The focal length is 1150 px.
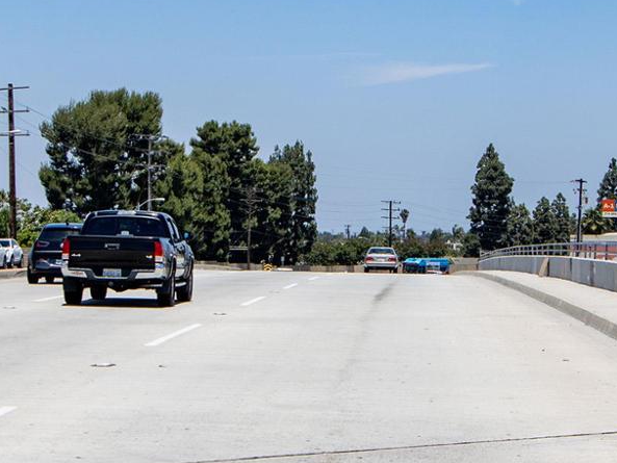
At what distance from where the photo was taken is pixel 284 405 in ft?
35.8

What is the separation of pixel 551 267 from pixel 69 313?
2313 centimetres

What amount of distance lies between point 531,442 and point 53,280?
29.9 m

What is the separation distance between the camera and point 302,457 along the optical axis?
853 cm

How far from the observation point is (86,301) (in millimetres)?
25482

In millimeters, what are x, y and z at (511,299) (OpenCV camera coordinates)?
(5300, 1767, 29675)

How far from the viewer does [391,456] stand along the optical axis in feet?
28.2

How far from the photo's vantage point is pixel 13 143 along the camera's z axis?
66.6 meters

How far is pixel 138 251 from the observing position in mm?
23171

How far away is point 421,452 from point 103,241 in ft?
50.3

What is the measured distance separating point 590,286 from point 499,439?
23.8 m

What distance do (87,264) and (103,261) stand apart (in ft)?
1.09

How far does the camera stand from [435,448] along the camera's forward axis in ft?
29.1

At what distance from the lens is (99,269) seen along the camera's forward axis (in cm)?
2333

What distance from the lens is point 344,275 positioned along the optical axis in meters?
47.5

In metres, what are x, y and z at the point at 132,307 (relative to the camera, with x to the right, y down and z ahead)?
(-3.60, 1.56, 23.88)

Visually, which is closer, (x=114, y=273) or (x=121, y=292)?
(x=114, y=273)

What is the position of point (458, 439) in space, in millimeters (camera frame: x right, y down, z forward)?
(1221, 1700, 9268)

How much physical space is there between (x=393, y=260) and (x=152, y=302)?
53427 mm

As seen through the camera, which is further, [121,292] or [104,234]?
[121,292]
